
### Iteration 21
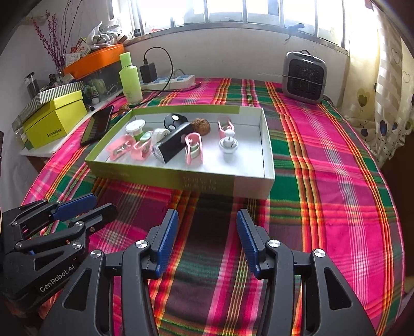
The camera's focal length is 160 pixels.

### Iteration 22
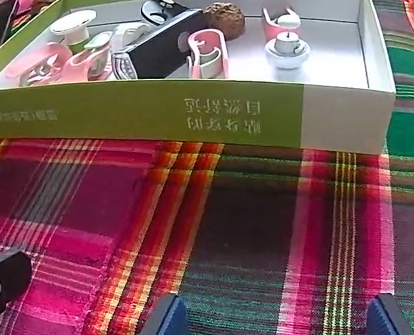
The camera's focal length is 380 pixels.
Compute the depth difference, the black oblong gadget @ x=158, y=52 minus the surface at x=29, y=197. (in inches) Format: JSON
{"estimate_in": 1.5}
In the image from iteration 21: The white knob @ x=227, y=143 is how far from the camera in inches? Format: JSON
{"estimate_in": 7.8}
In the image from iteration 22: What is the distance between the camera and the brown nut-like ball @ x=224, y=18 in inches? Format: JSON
{"estimate_in": 9.2}
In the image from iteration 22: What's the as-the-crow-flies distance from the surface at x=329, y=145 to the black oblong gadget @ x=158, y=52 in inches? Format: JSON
{"estimate_in": 4.4}
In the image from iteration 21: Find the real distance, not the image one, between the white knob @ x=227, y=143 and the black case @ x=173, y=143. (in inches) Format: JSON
{"estimate_in": 2.8}
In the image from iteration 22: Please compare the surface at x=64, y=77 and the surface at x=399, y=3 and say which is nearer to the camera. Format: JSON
{"estimate": "surface at x=64, y=77"}
